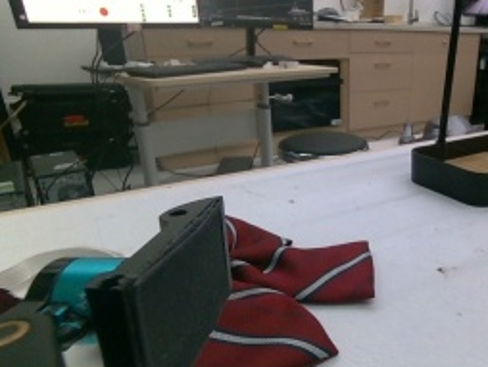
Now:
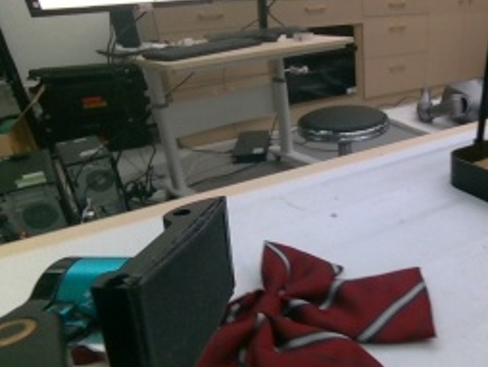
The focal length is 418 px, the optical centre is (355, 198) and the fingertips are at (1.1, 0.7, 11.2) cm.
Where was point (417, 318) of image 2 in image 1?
[358, 280]
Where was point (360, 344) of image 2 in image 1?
[297, 301]
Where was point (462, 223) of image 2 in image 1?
[416, 211]
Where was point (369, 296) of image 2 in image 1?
[311, 261]
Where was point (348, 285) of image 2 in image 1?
[291, 251]
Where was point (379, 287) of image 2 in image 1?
[322, 253]
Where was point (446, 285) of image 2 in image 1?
[393, 258]
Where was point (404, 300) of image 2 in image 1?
[346, 266]
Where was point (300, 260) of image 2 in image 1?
[248, 231]
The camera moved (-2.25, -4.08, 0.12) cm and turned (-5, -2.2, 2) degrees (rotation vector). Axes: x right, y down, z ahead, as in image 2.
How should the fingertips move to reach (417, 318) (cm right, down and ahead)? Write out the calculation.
Match in image 1: (358, 280)
Lens distortion: small
With the camera's turn undone = (358, 280) rotated by (5, 2.2, -2) degrees = (376, 242)
Parallax in y = 242 − 318 = -76 px
Pixels from centre = 242 − 198 = 44 px
Depth = (focal length × move down − pixels from centre × move ahead) ÷ parallax = (418 × (-4.08) − 44 × 0.12) ÷ (-76) = (-1705.44 − 5.28) ÷ (-76) = -1710.72 ÷ (-76) = 22.5 cm
Right of the camera = (x − centre x) × depth ÷ focal length = (417 − 355) × 22.5 ÷ 418 = 3.3 cm
Down from the camera = (y − centre y) × depth ÷ focal length = (318 − 198) × 22.5 ÷ 418 = 6.5 cm
From the fingertips = (right, down, depth) − fingertips = (3.3, 6.5, 22.5) − (1.1, 0.7, 11.2) = (2.2, 5.8, 11.3) cm
Between the fingers? no
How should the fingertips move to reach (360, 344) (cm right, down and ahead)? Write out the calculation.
Match in image 1: (297, 301)
Lens distortion: small
With the camera's turn undone = (297, 301) rotated by (5, 2.2, -2) degrees = (317, 264)
Parallax in y = 264 − 344 = -80 px
Pixels from centre = 264 − 198 = 66 px
Depth = (focal length × move down − pixels from centre × move ahead) ÷ parallax = (418 × (-4.08) − 66 × 0.12) ÷ (-80) = (-1705.44 − 7.92) ÷ (-80) = -1713.36 ÷ (-80) = 21.4 cm
Right of the camera = (x − centre x) × depth ÷ focal length = (360 − 355) × 21.4 ÷ 418 = 0.3 cm
Down from the camera = (y − centre y) × depth ÷ focal length = (344 − 198) × 21.4 ÷ 418 = 7.5 cm
From the fingertips = (right, down, depth) − fingertips = (0.3, 7.5, 21.4) − (1.1, 0.7, 11.2) = (-0.8, 6.8, 10.2) cm
Between the fingers? no
